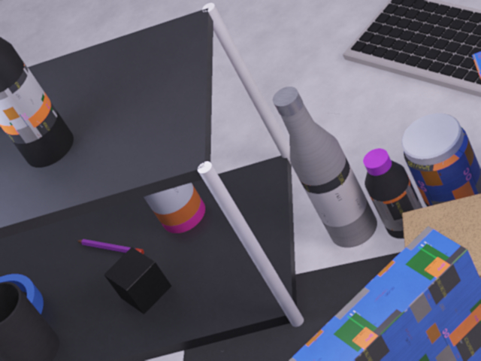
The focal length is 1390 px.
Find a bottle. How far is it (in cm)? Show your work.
Pixel: (389, 190)
Edge pixels: (372, 202), (410, 183)
Size in pixels = sqrt((410 - 372)^2 + (202 - 183)^2) = 42 px
Physical size ≈ 4.9 cm
Depth = focal length * physical size / size in pixels = 1390 * 4.9 / 42 = 162.2 cm
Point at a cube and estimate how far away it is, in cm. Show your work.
Pixel: (137, 280)
Edge pixels: (118, 260), (157, 299)
Size in pixels = sqrt((157 - 118)^2 + (299 - 260)^2) = 55 px
Physical size ≈ 6.8 cm
Depth = focal length * physical size / size in pixels = 1390 * 6.8 / 55 = 171.9 cm
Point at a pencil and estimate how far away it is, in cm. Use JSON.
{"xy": [107, 246], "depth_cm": 179.5}
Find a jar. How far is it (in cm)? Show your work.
Pixel: (441, 159)
Edge pixels: (423, 117), (456, 198)
Size in pixels = sqrt((456 - 423)^2 + (198 - 117)^2) = 87 px
Physical size ≈ 10.2 cm
Depth = focal length * physical size / size in pixels = 1390 * 10.2 / 87 = 163.0 cm
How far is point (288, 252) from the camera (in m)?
1.672
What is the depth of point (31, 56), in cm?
220.3
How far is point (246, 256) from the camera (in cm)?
169.5
